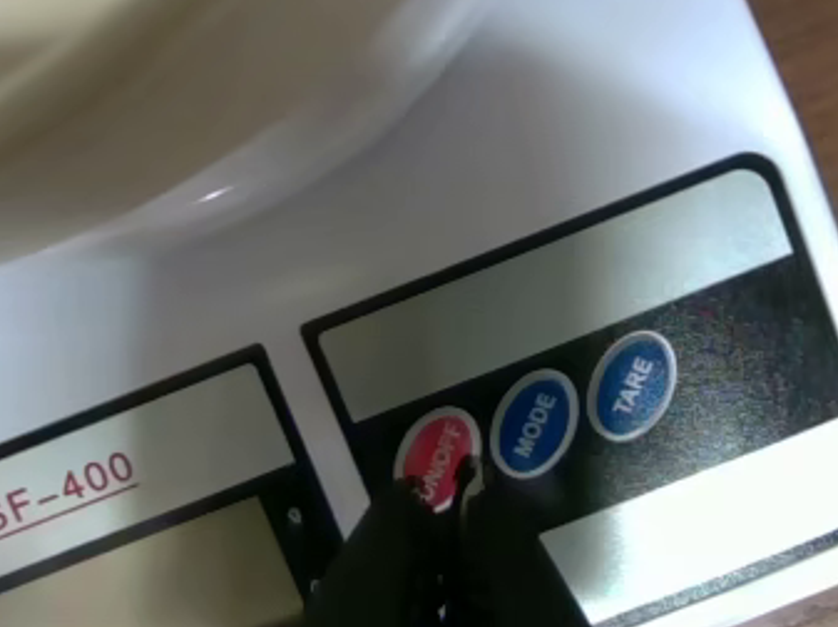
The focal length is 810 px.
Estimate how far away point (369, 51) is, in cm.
10.3
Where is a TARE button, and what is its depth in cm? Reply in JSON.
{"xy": [630, 386], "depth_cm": 11.0}
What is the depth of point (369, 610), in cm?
6.6
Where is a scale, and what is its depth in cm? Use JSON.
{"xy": [78, 444], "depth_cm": 11.0}
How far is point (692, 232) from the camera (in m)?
0.110
